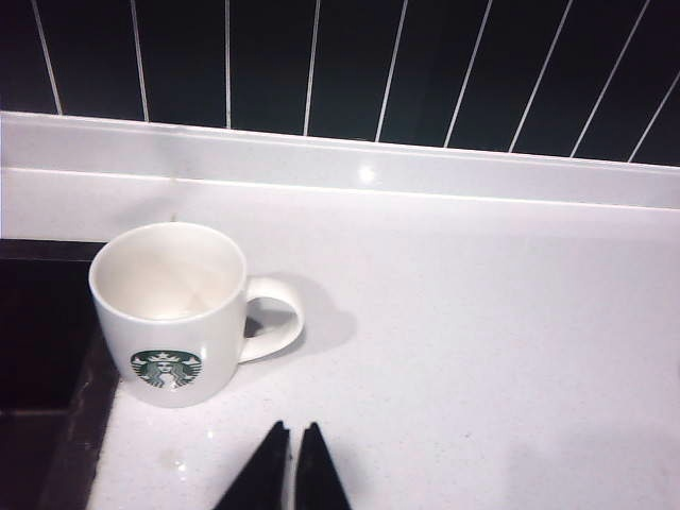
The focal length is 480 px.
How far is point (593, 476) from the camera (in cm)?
32.6
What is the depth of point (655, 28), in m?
0.484
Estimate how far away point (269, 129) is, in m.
0.498
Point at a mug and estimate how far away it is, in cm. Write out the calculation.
Position in the image: (171, 286)
Opposite edges: (137, 228), (232, 373)
Apparent size = sqrt((232 - 137)**2 + (373 - 228)**2) = 173 px
True size ~ 11.1 cm
Depth = focal length * true size / apparent size = 480 * 11.1 / 173 = 30.8 cm
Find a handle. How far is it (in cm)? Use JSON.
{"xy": [258, 345], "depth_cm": 33.8}
